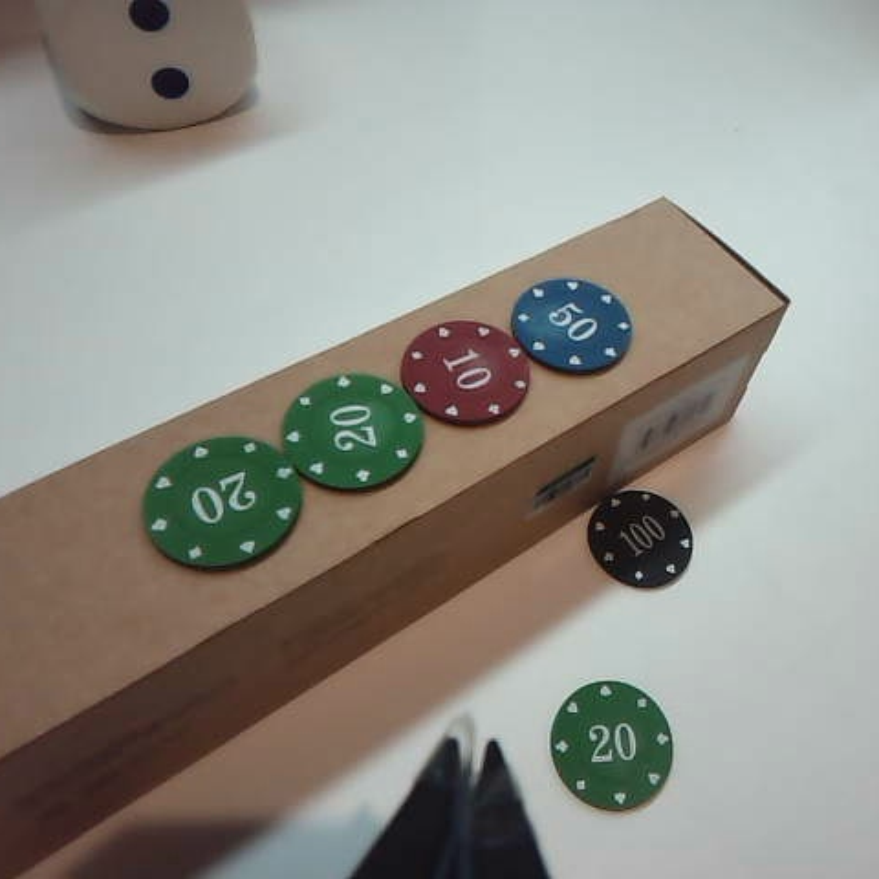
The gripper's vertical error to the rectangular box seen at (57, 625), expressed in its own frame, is 5.4cm down.
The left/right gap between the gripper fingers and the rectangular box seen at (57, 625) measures 10.7cm to the left.
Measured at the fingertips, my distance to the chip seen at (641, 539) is 21.3cm.
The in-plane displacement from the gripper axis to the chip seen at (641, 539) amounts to 4.2cm to the right and 9.9cm down.
